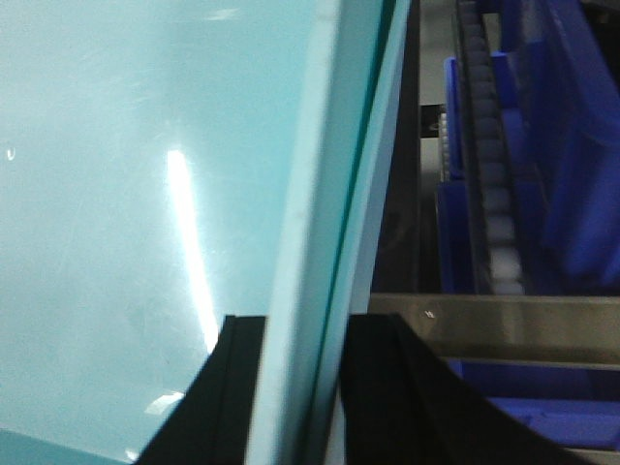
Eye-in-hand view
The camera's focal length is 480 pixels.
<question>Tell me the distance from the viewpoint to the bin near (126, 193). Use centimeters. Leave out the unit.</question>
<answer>20.4</answer>
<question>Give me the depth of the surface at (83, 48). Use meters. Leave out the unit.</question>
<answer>0.212</answer>
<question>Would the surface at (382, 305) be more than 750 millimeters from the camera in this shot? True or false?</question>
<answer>false</answer>
